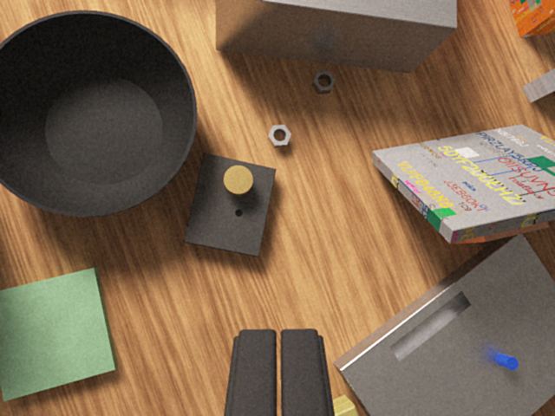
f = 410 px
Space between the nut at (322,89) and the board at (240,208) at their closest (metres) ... 0.076
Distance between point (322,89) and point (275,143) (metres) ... 0.060
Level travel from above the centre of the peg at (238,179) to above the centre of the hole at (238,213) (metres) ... 0.023
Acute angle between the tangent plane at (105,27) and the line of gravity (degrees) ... 17
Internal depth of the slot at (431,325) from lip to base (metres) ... 0.007
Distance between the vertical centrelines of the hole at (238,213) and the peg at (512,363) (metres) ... 0.226
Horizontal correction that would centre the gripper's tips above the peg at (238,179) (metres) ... 0.084
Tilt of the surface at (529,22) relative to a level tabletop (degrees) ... 90
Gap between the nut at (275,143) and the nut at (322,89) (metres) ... 0.042
